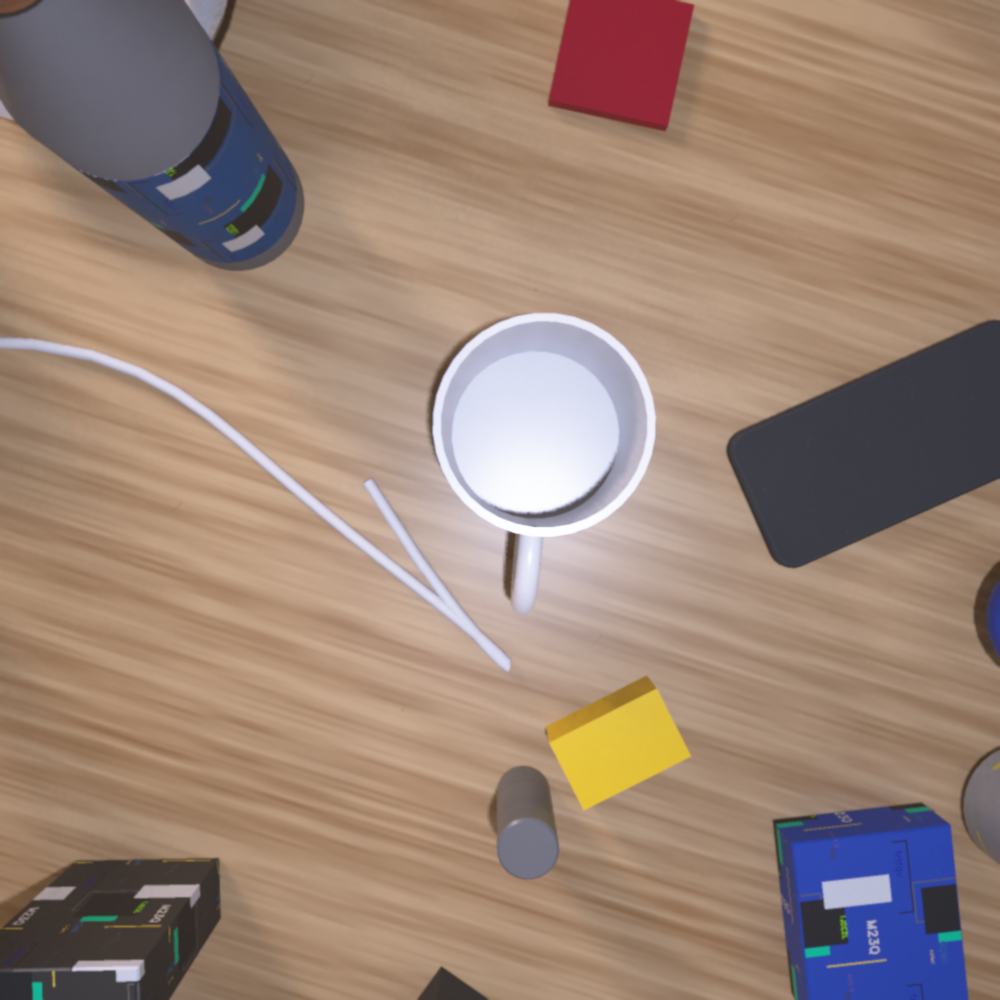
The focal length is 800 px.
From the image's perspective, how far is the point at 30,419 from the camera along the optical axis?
388 mm

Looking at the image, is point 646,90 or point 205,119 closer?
point 205,119

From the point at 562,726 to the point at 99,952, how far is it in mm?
210

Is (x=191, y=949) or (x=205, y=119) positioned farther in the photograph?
(x=191, y=949)

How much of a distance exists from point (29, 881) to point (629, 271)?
41.8 cm

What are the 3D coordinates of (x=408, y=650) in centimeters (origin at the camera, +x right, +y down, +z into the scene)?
(-4.5, 7.3, 39.1)

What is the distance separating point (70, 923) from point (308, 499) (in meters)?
0.204

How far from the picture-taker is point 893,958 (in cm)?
36.9

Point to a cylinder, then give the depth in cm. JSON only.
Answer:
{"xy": [526, 824], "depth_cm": 33.1}

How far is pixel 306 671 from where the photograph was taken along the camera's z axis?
392mm

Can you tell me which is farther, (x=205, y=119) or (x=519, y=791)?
(x=519, y=791)

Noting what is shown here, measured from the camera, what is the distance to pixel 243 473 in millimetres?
389

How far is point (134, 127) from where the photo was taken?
9.61 inches

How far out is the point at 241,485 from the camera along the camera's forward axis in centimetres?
38.9

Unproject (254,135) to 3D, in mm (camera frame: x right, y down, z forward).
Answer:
(-94, -139, 307)

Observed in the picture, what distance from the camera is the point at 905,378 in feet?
1.247

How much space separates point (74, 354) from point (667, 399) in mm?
284

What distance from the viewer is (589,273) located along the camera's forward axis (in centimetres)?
38.7
